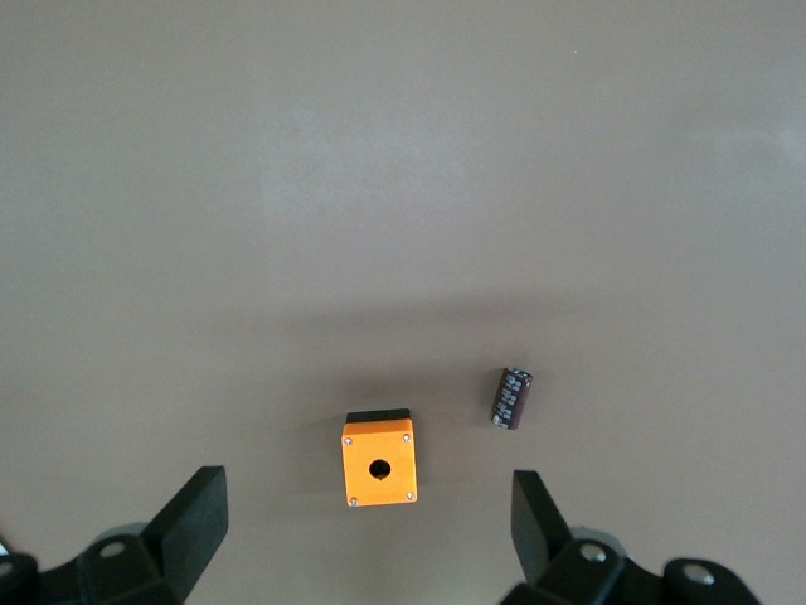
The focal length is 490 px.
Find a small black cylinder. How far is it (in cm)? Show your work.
Location: (511, 397)
Opposite edges: (500, 428), (519, 369)
Apparent size = √((519 - 500)² + (428 - 369)²) = 62 px
Actual size ≈ 6.8 cm
Distance from the camera = focal length × actual size / apparent size = 490 × 6.8 / 62 = 53.7 cm
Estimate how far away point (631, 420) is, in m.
0.56
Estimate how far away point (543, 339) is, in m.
0.54
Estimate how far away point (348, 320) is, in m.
0.53
